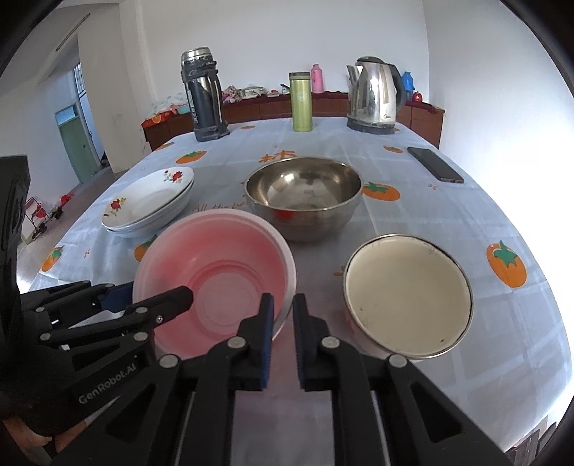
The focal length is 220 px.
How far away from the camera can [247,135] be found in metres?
0.61

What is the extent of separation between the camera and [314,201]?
244 mm

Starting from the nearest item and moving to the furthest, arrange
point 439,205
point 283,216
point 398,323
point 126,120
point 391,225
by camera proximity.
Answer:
point 398,323 → point 283,216 → point 391,225 → point 439,205 → point 126,120

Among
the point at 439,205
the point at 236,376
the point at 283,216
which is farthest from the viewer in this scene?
the point at 439,205

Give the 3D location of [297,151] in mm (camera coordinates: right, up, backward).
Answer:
(37, 205, -447)

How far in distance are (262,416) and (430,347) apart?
0.427ft

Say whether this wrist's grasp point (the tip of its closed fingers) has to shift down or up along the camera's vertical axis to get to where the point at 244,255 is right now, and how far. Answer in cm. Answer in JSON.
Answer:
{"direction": "up", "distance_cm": 2.9}

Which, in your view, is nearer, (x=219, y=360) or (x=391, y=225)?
(x=219, y=360)

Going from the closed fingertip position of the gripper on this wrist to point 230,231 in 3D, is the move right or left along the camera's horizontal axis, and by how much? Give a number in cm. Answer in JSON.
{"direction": "left", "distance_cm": 4.0}

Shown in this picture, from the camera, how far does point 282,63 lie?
1854mm

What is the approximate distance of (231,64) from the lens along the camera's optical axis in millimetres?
1905

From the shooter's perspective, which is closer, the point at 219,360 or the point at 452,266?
the point at 219,360

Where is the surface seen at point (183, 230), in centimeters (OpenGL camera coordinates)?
(-7.5, 1.2, -15.9)

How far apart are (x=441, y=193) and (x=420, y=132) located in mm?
2247

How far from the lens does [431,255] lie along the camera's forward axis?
0.15 m

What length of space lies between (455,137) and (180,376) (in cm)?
252.9

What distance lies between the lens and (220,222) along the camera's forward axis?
0.536ft

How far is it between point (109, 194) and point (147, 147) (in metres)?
2.93

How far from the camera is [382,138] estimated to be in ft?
1.68

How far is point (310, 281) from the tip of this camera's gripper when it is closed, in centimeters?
7.5

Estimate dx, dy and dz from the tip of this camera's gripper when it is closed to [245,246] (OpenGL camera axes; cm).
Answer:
(-2.8, 3.6, -4.0)

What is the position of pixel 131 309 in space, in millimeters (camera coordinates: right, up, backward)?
(-86, -37, -101)

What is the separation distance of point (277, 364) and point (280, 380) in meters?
0.01

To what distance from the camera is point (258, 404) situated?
0.408 feet

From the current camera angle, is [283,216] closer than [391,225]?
Yes

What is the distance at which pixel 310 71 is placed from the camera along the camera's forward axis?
181.7 centimetres

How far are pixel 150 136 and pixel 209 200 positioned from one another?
2779mm
